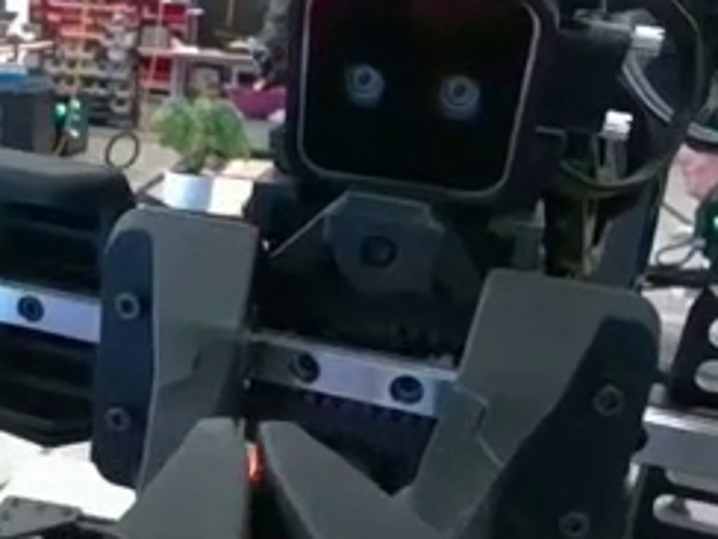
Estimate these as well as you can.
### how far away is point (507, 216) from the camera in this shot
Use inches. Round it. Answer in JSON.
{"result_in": 8}

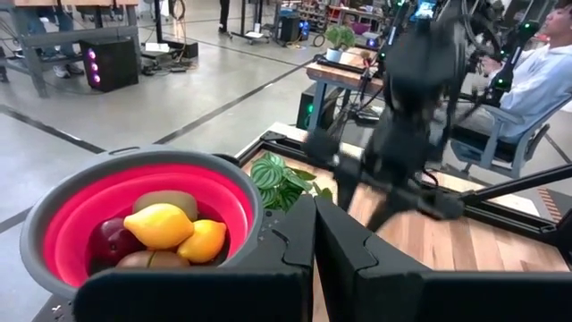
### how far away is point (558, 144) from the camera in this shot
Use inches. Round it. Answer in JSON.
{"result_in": 131}

